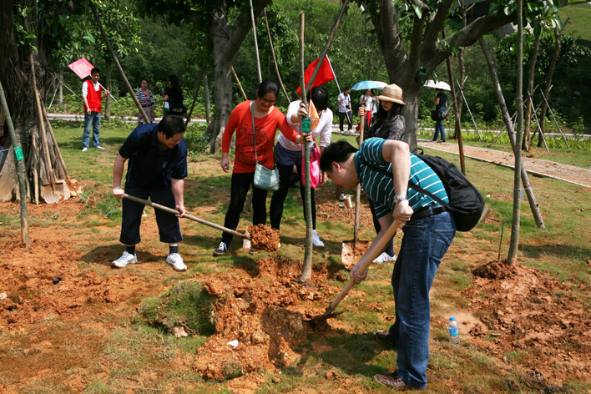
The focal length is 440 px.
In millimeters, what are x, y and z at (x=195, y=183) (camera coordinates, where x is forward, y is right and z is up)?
(8219, -1885, 260)

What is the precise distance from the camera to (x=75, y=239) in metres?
5.26

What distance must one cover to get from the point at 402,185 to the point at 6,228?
17.2ft

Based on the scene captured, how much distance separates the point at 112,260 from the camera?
468 cm

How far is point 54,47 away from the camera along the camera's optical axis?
6.54 meters

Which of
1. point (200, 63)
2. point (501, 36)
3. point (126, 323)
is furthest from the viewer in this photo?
point (501, 36)

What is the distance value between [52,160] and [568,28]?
51.0 metres

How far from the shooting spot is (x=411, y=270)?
9.15ft

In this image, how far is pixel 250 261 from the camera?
4828 millimetres

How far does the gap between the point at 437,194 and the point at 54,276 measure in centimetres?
362

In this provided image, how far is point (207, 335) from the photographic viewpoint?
3.46 meters

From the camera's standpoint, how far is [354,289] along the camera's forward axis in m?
4.31

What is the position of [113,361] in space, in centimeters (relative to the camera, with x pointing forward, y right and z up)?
(301, -126, -114)

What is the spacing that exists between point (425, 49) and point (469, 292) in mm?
3758

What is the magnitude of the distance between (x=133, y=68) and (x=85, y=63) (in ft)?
79.9

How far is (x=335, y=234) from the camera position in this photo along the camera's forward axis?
592 centimetres

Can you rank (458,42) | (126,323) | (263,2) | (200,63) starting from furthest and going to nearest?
(200,63), (263,2), (458,42), (126,323)

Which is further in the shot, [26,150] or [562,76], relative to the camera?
[562,76]

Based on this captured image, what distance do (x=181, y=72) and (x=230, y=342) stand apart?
32459 millimetres

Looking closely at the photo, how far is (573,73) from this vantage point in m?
26.3

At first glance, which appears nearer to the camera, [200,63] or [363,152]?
[363,152]

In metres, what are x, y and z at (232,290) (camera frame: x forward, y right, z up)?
(3.66, -0.53, -0.79)
